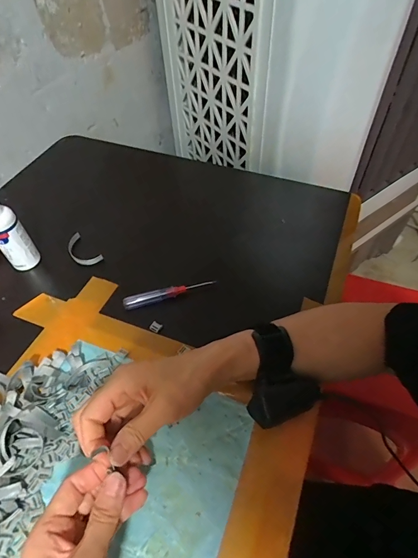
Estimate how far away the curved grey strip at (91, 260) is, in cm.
51.1
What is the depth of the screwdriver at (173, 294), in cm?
45.1
